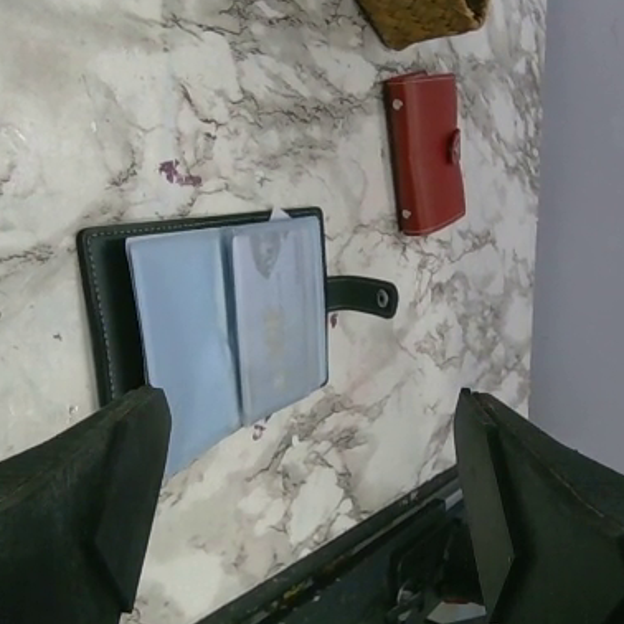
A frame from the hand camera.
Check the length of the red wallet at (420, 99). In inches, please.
4 inches

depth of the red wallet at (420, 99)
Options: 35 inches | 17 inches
17 inches

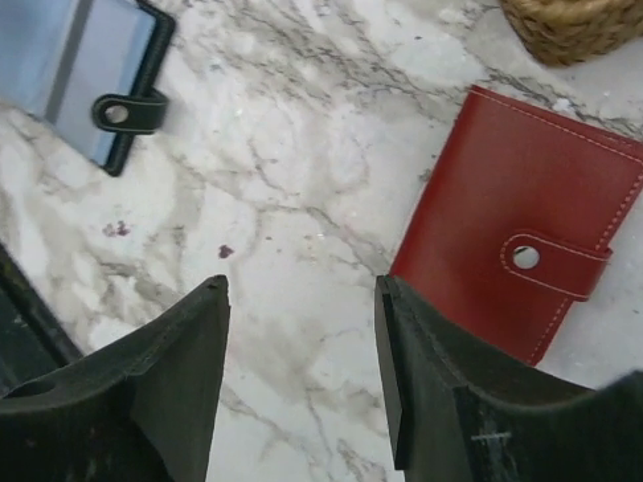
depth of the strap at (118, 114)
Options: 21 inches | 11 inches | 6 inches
11 inches

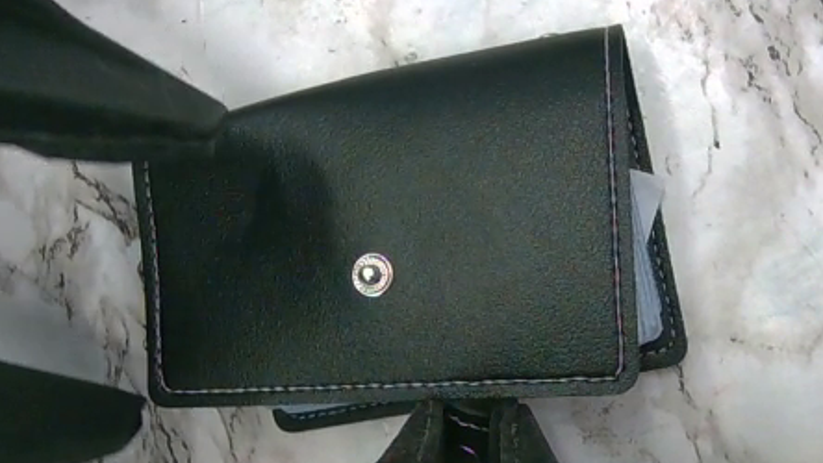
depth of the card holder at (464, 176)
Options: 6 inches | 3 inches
6 inches

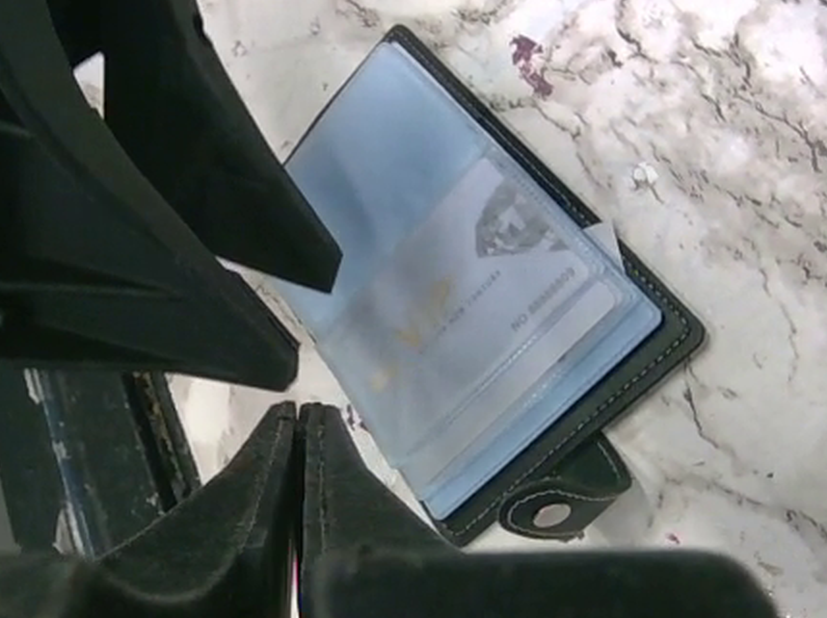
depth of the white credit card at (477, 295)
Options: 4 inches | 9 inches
9 inches

